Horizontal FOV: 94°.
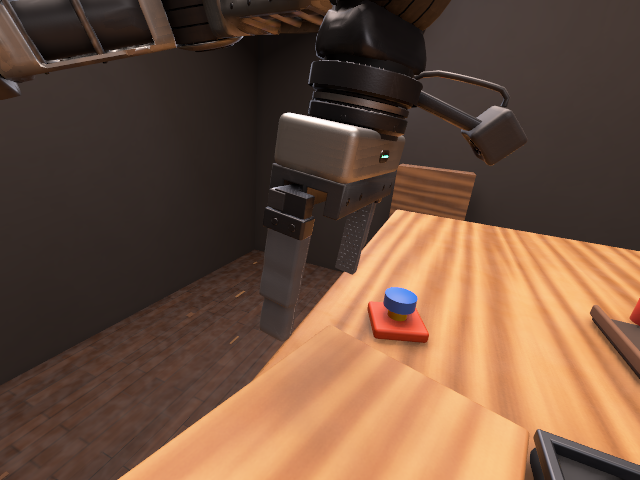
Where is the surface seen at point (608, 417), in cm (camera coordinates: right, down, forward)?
(24.6, 15.2, 25.6)

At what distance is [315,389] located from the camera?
0.219 m

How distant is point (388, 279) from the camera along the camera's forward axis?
0.469 m

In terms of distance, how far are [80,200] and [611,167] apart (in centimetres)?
248.6

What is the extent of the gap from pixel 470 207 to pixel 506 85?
66.8cm

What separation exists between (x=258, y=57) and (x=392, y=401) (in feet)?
7.735

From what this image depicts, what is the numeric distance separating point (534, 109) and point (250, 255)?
2.057 metres

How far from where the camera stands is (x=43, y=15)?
11.54 inches

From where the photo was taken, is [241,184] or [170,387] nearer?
[170,387]

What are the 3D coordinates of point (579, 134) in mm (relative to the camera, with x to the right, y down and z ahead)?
(1326, -539, 1534)

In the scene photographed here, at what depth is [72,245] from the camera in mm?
1239

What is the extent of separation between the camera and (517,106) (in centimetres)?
159.9

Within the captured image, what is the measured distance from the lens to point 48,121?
1.081m

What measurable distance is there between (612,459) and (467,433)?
0.297ft

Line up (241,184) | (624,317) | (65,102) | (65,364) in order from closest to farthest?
(624,317)
(65,102)
(65,364)
(241,184)

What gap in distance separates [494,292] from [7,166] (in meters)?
1.459

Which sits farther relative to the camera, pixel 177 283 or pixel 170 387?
pixel 177 283

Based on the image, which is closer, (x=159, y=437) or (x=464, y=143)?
(x=159, y=437)

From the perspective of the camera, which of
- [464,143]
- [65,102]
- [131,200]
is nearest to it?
[65,102]

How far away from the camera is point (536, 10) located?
1466 mm

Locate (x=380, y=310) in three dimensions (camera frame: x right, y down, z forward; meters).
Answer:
(0.072, 0.084, 0.357)

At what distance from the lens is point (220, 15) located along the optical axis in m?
0.297

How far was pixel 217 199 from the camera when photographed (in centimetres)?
199.2
